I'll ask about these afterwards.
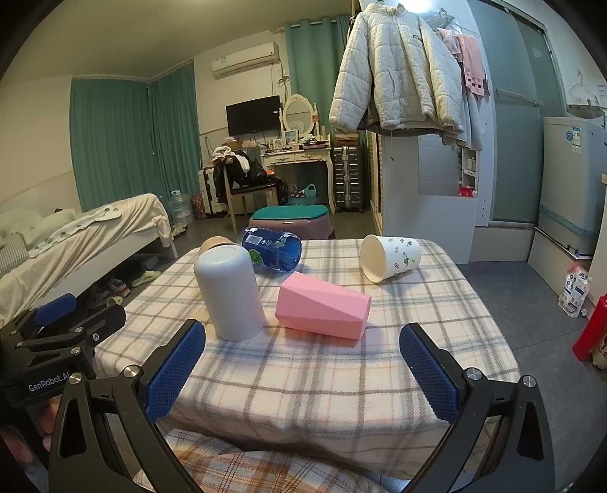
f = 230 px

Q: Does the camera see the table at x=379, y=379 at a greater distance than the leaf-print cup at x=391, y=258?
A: No.
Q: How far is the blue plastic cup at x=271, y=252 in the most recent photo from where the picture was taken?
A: About 376 millimetres.
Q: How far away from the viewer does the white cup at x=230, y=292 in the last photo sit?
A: About 240 millimetres.
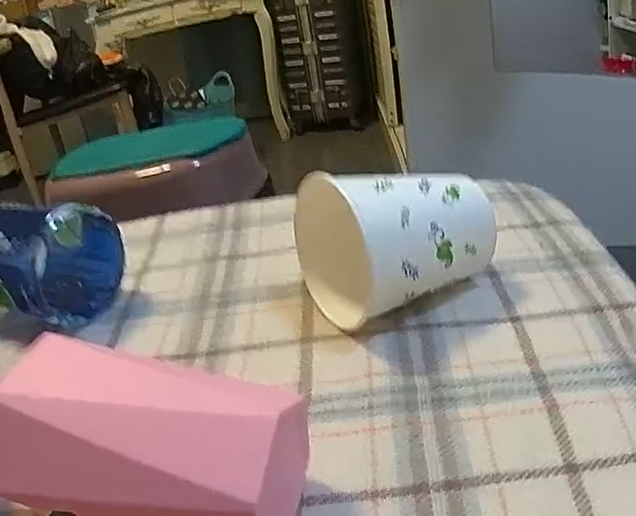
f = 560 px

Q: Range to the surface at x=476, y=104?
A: About 1158 millimetres.
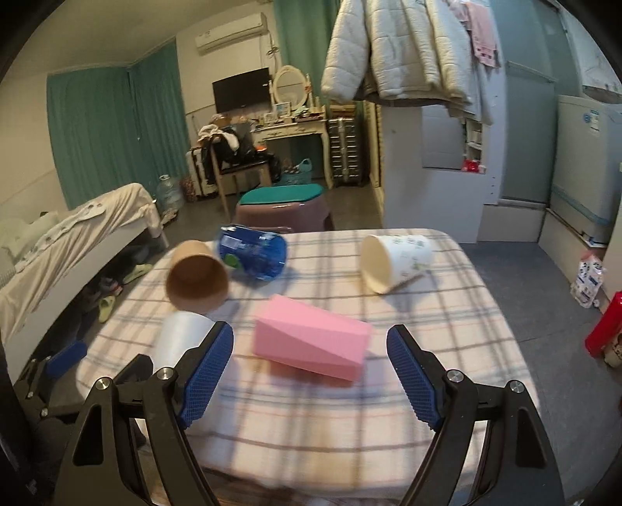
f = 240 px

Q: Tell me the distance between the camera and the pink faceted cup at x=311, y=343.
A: About 185 millimetres.
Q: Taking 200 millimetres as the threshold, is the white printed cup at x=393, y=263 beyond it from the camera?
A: Yes.
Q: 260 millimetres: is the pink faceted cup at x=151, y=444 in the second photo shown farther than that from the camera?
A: No.
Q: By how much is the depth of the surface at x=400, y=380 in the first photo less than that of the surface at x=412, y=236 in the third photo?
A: 100 millimetres.
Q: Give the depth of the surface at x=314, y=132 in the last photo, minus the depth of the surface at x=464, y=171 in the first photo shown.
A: -354 millimetres.
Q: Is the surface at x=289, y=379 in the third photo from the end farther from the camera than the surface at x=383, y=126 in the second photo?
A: No.
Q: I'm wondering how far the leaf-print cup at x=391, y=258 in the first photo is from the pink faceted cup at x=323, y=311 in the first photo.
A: About 140 millimetres.
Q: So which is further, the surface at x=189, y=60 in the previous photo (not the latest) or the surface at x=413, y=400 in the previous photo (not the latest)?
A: The surface at x=189, y=60 in the previous photo (not the latest).
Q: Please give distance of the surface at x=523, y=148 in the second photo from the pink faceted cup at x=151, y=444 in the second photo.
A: About 1215 millimetres.
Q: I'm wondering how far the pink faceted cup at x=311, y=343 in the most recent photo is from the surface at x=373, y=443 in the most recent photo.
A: About 100 millimetres.
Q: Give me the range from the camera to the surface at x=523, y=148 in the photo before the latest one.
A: About 1201 millimetres.
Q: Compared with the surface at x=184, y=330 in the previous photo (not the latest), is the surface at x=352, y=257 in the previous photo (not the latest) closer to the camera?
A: Yes.
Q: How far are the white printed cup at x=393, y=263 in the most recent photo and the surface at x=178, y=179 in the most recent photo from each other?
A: About 3157 millimetres.
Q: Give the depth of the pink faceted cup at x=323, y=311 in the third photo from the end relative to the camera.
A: About 236 millimetres.
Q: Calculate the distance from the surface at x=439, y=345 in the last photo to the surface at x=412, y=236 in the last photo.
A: About 140 millimetres.
